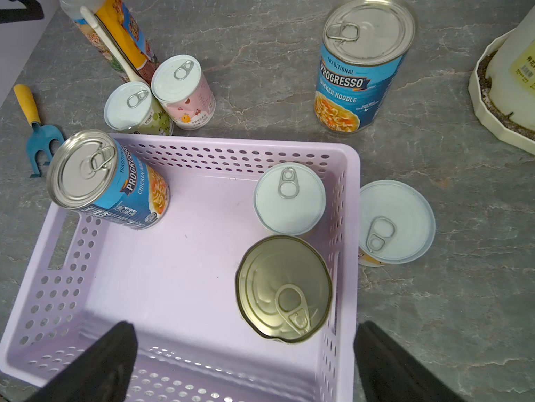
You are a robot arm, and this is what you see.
In reality, the white-topped can at (179, 86) is 67mm wide.
Seen from the camera, the basket at (154, 277) lies at a depth of 314mm.
Measured point to point, the basket at (154, 277) and the white-topped can at (179, 86) are 243mm apart.
The white-topped can at (179, 86) is at a depth of 319mm.
